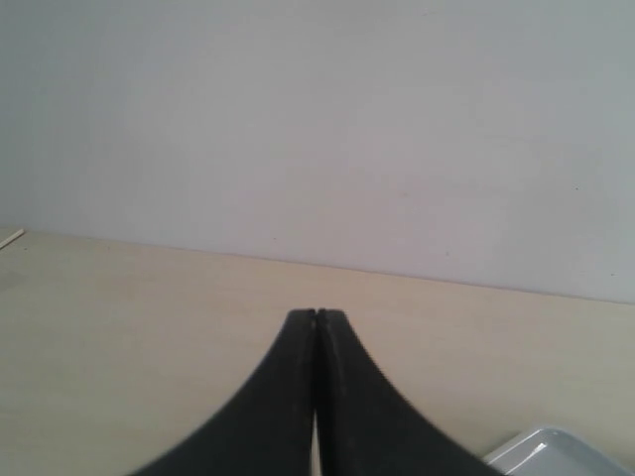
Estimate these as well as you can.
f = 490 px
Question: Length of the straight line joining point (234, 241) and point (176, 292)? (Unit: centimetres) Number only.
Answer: 12.1

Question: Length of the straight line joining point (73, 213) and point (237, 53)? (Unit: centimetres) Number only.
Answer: 32.2

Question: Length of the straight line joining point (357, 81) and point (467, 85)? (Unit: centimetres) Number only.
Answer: 13.0

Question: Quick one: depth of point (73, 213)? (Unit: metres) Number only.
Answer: 0.677

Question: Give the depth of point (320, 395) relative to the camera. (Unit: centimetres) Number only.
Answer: 10.0

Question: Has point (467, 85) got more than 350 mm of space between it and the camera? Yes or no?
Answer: Yes.

